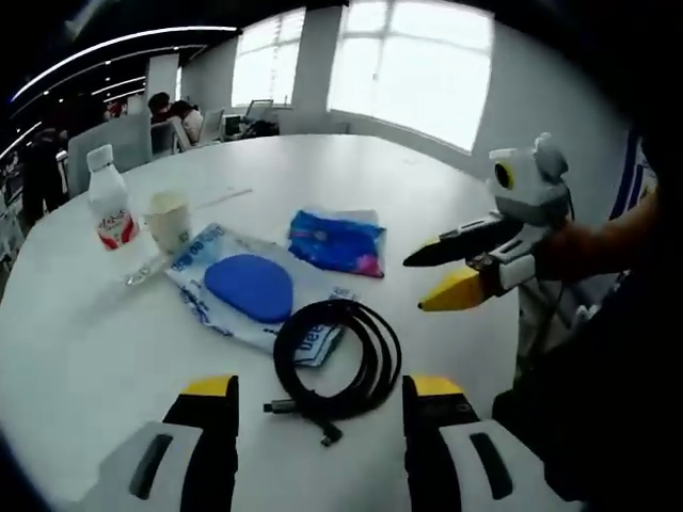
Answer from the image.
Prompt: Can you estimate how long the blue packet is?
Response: The object referred to as the blue packet is roughly 12 centimetres long.

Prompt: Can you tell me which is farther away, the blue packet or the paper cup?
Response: Looking at the blue packet and the paper cup, the one further back is the blue packet.

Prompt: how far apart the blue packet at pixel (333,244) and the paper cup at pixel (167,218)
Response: The direct distance between the blue packet at pixel (333,244) and the paper cup at pixel (167,218) works out to 22 centimetres.

